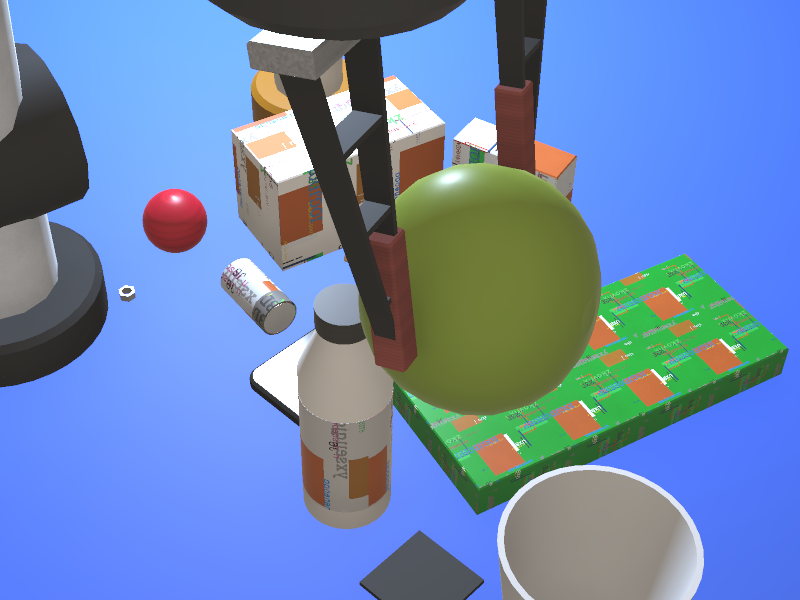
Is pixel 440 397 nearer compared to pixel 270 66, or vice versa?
pixel 270 66

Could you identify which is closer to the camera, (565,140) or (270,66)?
(270,66)

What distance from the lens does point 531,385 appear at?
1.090 feet

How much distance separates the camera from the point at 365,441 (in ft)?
2.268

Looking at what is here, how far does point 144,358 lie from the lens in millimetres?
830

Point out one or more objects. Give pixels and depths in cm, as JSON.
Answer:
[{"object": "tile", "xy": [421, 574], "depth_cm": 71.4}, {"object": "bottle", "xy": [344, 416], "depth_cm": 67.4}]

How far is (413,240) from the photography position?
325mm

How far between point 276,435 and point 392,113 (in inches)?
9.43

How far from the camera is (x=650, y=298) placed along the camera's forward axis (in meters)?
0.843

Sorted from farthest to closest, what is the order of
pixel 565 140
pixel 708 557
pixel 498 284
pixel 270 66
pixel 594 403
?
pixel 565 140
pixel 594 403
pixel 708 557
pixel 498 284
pixel 270 66

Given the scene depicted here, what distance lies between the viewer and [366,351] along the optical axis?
0.662 m

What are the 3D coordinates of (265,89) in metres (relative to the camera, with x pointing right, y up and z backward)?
(-0.099, 0.154, -0.981)

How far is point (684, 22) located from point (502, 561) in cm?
66.6

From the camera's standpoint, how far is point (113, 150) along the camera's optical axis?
98.2 centimetres

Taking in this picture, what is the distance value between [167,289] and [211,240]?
0.055 m

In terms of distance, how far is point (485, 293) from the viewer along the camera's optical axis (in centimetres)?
31.8

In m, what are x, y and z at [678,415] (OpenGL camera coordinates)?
(0.165, -0.068, -0.794)

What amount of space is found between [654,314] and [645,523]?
8.88 inches
